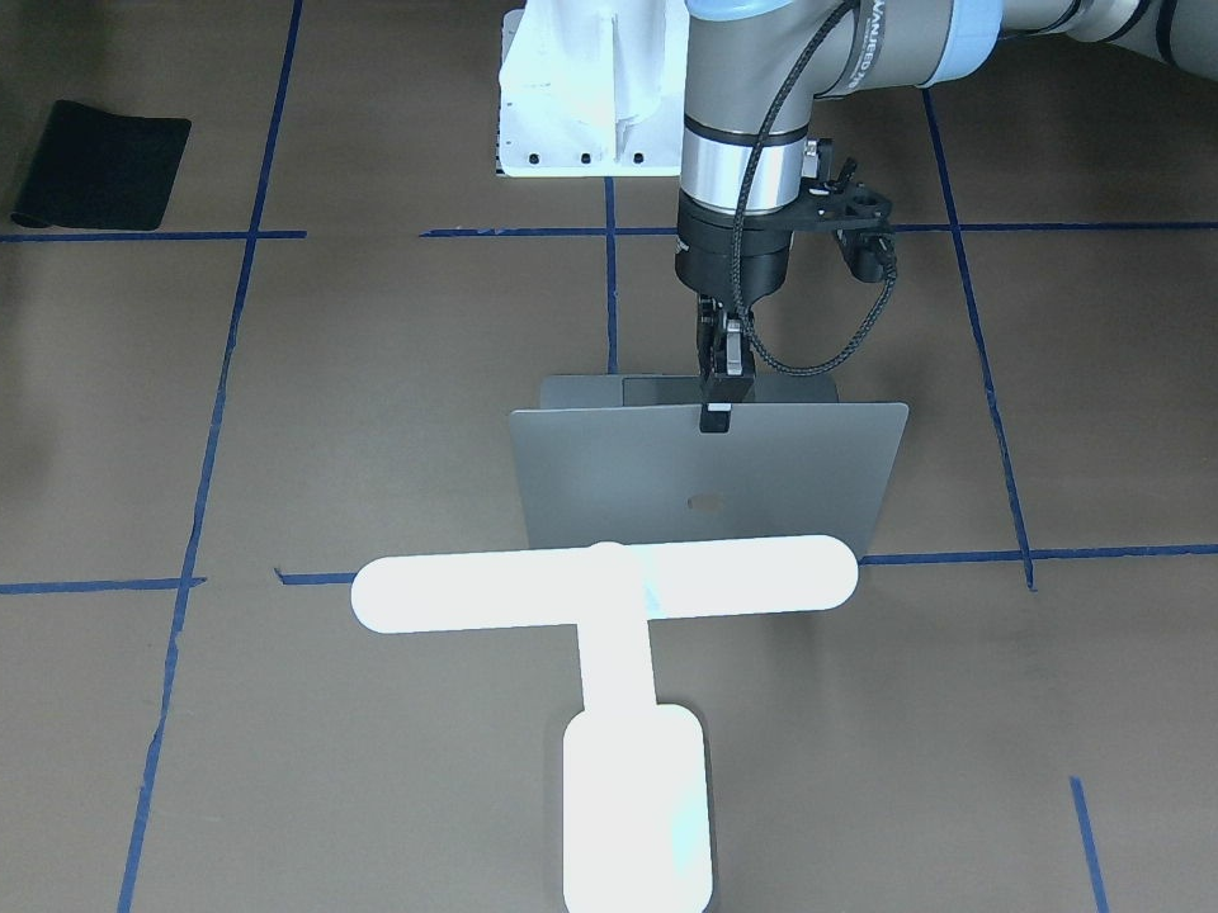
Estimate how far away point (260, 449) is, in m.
0.869
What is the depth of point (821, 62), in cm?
48.1
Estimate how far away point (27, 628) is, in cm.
78.8
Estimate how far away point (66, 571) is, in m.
0.811
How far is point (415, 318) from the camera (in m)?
0.939
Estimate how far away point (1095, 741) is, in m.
0.785
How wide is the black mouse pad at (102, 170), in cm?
14.7
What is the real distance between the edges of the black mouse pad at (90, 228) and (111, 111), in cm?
16.3
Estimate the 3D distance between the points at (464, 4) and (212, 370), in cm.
58.6
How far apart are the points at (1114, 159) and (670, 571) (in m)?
0.913
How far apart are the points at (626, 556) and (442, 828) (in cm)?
40.7
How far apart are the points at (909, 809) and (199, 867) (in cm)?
59.3
